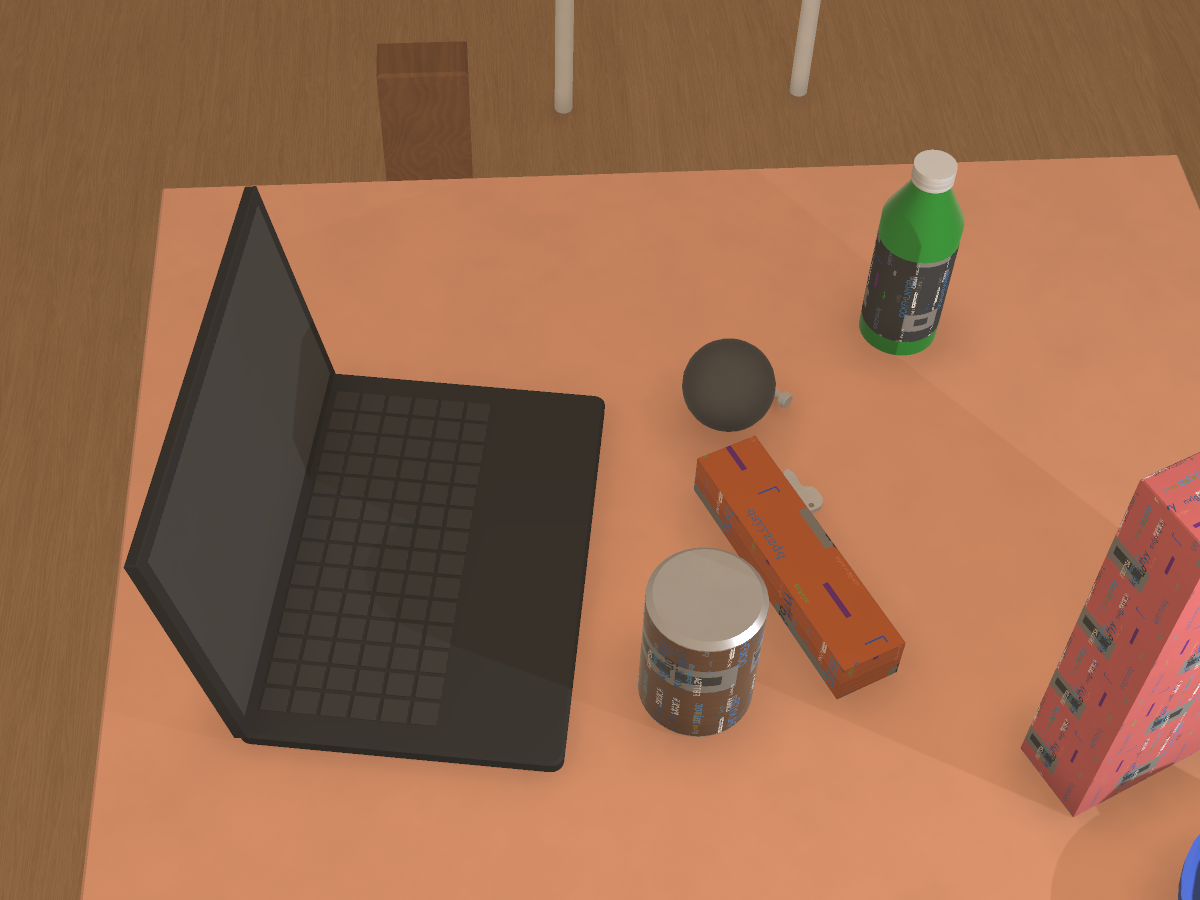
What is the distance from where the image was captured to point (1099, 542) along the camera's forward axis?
3.920 ft

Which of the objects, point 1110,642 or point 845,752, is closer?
point 1110,642

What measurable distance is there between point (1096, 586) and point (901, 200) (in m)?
0.37

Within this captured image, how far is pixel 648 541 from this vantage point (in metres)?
1.19

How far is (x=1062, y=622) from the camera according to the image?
1.15m

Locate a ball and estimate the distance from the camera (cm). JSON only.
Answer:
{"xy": [728, 385], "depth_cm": 119.8}

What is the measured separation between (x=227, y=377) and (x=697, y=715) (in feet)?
1.17

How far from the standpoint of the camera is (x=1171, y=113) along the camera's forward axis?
9.068ft

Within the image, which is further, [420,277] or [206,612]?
[420,277]

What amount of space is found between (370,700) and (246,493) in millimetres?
152

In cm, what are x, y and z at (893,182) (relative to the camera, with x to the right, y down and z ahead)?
(24.1, -21.9, 141.6)

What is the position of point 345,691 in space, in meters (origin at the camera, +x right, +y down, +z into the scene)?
(-0.161, 0.153, 1.093)

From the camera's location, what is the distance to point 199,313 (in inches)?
51.42

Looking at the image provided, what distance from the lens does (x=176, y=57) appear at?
2786 millimetres

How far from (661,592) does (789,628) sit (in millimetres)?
148

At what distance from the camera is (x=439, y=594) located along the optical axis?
1139 millimetres

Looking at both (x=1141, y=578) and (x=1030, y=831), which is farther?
(x=1030, y=831)

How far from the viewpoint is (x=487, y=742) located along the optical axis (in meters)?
1.07

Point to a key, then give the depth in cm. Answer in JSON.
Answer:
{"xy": [805, 492], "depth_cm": 121.1}
